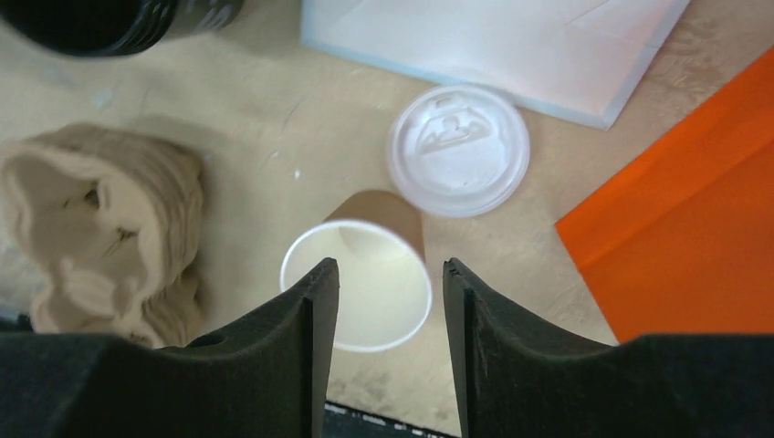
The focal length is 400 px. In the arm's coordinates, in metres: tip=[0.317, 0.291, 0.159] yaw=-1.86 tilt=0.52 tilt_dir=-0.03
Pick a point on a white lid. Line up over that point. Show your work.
White lid: at (458, 146)
Where the gripper would land: (422, 168)
Offset right in the image ≈ 0.025 m
Offset up in the image ≈ 0.017 m
Image right, in the arm's axes = (cos(yaw), sin(yaw)) = (cos(-1.86), sin(-1.86)) = (-0.285, -0.958)
Image up, in the arm's axes = (-sin(yaw), cos(yaw)) = (0.958, -0.285)
Move = offset right × image right + offset up × image up = 0.025 × (-0.285, -0.958) + 0.017 × (0.958, -0.285) = (0.009, -0.029) m
New position = tip + move = (0.317, 0.291) + (0.009, -0.029) = (0.326, 0.262) m
Distance to move = √(0.009² + (-0.029)²) = 0.030 m
Lined up already (within 0.02 m)? 0.030 ≥ 0.02, so no
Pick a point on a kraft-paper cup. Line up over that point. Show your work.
Kraft-paper cup: at (359, 223)
Where the gripper would land: (422, 168)
Offset right in the image ≈ -0.027 m
Offset up in the image ≈ -0.008 m
Image right, in the arm's axes = (cos(yaw), sin(yaw)) = (cos(-1.86), sin(-1.86)) = (-0.285, -0.958)
Image up, in the arm's axes = (-sin(yaw), cos(yaw)) = (0.958, -0.285)
Move = offset right × image right + offset up × image up = -0.027 × (-0.285, -0.958) + (-0.008) × (0.958, -0.285) = (0.000, 0.028) m
New position = tip + move = (0.317, 0.291) + (0.000, 0.028) = (0.317, 0.319) m
Distance to move = √(0.000² + 0.028²) = 0.028 m
Lined up already (within 0.02 m)? 0.028 ≥ 0.02, so no
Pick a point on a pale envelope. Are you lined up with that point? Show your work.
Pale envelope: at (562, 52)
Where the gripper would land: (422, 168)
Offset right in the image ≈ 0.082 m
Offset up in the image ≈ 0.076 m
Image right, in the arm's axes = (cos(yaw), sin(yaw)) = (cos(-1.86), sin(-1.86)) = (-0.285, -0.958)
Image up, in the arm's axes = (-sin(yaw), cos(yaw)) = (0.958, -0.285)
Move = offset right × image right + offset up × image up = 0.082 × (-0.285, -0.958) + 0.076 × (0.958, -0.285) = (0.049, -0.100) m
New position = tip + move = (0.317, 0.291) + (0.049, -0.100) = (0.366, 0.191) m
Distance to move = √(0.049² + (-0.100)²) = 0.111 m
Lined up (within 0.02 m)? 0.111 ≥ 0.02, so no
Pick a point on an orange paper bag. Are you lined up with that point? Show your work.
Orange paper bag: at (667, 236)
Where the gripper would land: (422, 168)
Offset right in the image ≈ 0.137 m
Offset up in the image ≈ -0.015 m
Image right, in the arm's axes = (cos(yaw), sin(yaw)) = (cos(-1.86), sin(-1.86)) = (-0.285, -0.958)
Image up, in the arm's axes = (-sin(yaw), cos(yaw)) = (0.958, -0.285)
Move = offset right × image right + offset up × image up = 0.137 × (-0.285, -0.958) + (-0.015) × (0.958, -0.285) = (-0.053, -0.127) m
New position = tip + move = (0.317, 0.291) + (-0.053, -0.127) = (0.264, 0.164) m
Distance to move = √((-0.053)² + (-0.127)²) = 0.138 m
Lined up (within 0.02 m)? 0.138 ≥ 0.02, so no
